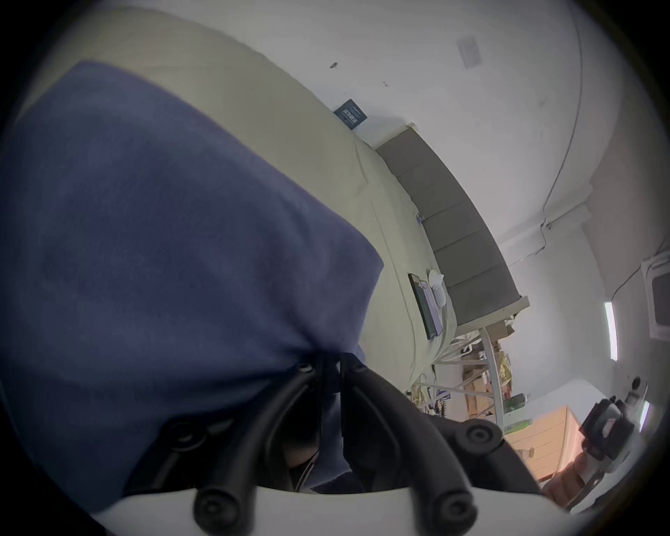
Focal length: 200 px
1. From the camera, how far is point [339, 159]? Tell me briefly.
The camera sees point [339, 159] at a depth of 39.2 cm.
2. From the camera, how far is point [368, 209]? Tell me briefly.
The camera sees point [368, 209] at a depth of 39.1 cm.
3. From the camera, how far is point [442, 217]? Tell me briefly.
The camera sees point [442, 217] at a depth of 78.2 cm.
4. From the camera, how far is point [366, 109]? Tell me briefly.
The camera sees point [366, 109] at a depth of 91.0 cm.
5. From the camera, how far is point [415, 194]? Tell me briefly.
The camera sees point [415, 194] at a depth of 87.8 cm.
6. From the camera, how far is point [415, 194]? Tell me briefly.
The camera sees point [415, 194] at a depth of 87.8 cm.
